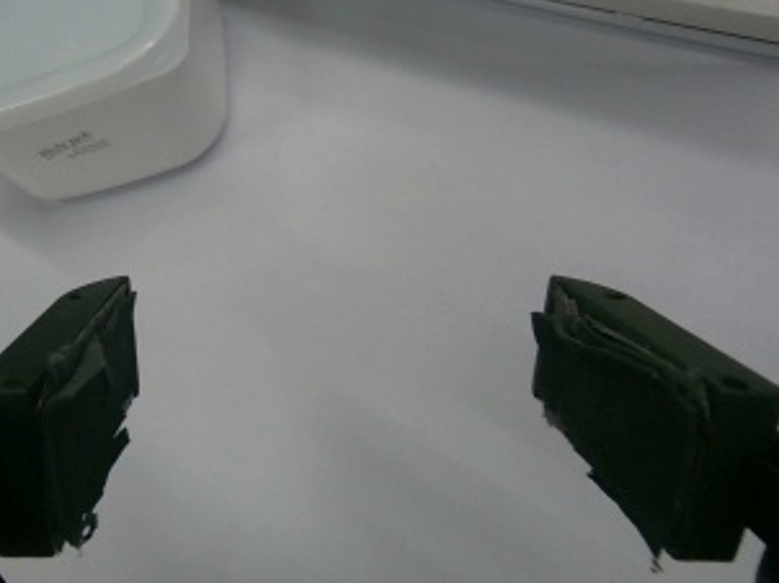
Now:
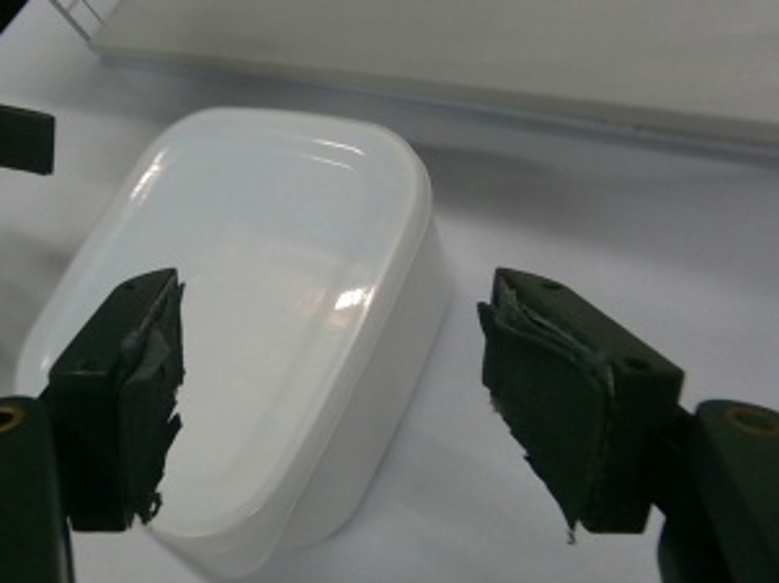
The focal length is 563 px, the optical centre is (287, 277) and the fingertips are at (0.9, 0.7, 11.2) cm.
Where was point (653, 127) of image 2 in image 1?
[656, 19]
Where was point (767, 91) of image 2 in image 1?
out of view
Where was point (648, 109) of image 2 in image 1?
out of view
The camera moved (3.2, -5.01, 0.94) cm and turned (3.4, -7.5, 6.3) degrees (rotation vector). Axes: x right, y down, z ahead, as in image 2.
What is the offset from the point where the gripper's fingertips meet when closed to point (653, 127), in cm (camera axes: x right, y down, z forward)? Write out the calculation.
Match in image 1: (656, 19)
Lens distortion: small
Without the rotation = (656, 19) rotated by (-3.4, 7.5, -6.3) degrees = (726, -10)
Disparity in y = -10 - 127 = -137 px
Pixels from centre = -10 - 277 = -287 px
Depth = (focal length * move down - pixels from centre * move ahead) / disparity = (563 * (-5.01) - (-287) * 0.94) / (-137) = (-2820.63 - (-269.78)) / (-137) = -2550.85 / (-137) = 18.6 cm
Right of the camera = (x - centre x) * depth / focal length = (653 - 287) * 18.6 / 563 = 12.1 cm
Down from the camera = (y - centre y) * depth / focal length = (127 - 277) * 18.6 / 563 = -5.0 cm
Offset = (right, down, depth) - fingertips = (12.1, -5.0, 18.6) - (0.9, 0.7, 11.2) = (11.2, -5.7, 7.4) cm
Between the fingers? no
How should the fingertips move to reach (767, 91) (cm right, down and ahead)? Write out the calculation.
Match in image 1: out of view, so can't triangulate
Depth by eye: about 16.6 cm
Right of the camera: about 14.3 cm
Down from the camera: about -5.6 cm
Offset = (right, down, depth) - fingertips = (14.3, -5.6, 16.6) - (0.9, 0.7, 11.2) = (13.4, -6.3, 5.4) cm
Between the fingers? no
